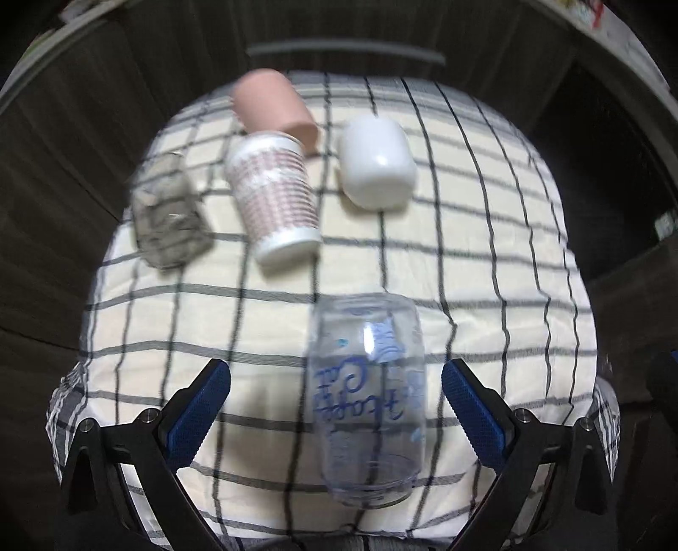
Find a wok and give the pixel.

I'd need a view that shows the wok, and this one doesn't.

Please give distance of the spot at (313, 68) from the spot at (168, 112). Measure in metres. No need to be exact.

About 0.56 metres, straight-line.

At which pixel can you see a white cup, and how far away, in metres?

(376, 163), 0.18 metres

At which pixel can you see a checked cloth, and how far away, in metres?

(487, 262), 0.22 metres

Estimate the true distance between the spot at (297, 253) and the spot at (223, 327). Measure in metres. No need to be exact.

roughly 0.08 metres

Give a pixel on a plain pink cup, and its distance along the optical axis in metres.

(276, 106), 0.20 metres

